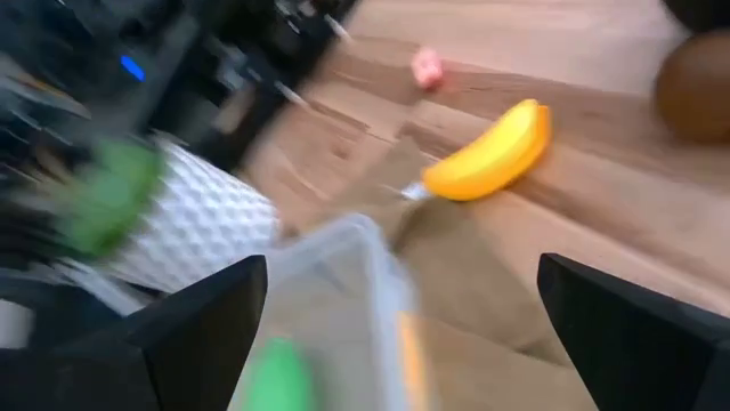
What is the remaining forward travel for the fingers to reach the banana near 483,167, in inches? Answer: around 5.4 in
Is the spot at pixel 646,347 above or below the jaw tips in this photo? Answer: below
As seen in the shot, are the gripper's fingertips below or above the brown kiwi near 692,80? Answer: below
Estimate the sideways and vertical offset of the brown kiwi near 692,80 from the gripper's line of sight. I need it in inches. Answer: right 5.5 in, up 2.0 in
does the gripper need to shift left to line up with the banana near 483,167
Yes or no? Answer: no
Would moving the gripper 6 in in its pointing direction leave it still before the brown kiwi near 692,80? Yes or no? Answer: no
